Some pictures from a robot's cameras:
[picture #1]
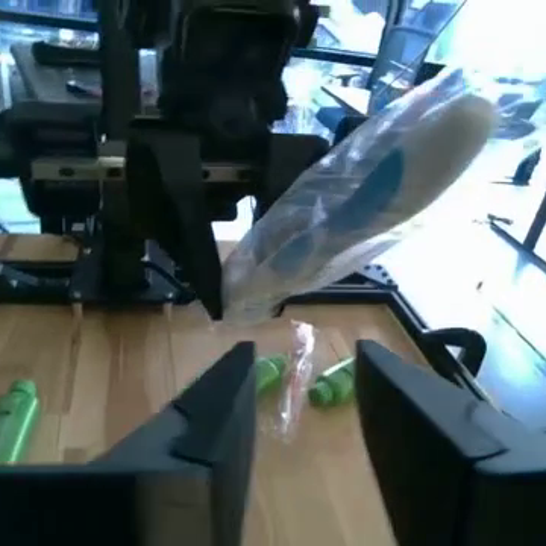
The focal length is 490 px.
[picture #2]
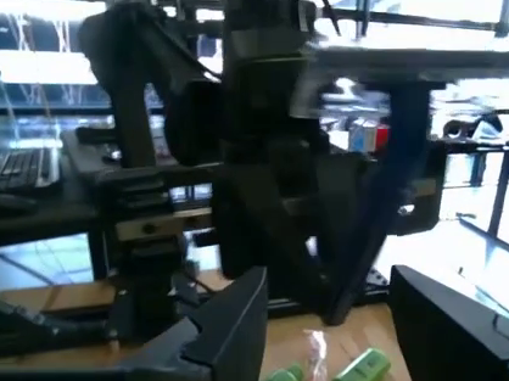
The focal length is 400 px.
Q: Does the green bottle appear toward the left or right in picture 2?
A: right
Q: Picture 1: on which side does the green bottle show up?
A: left
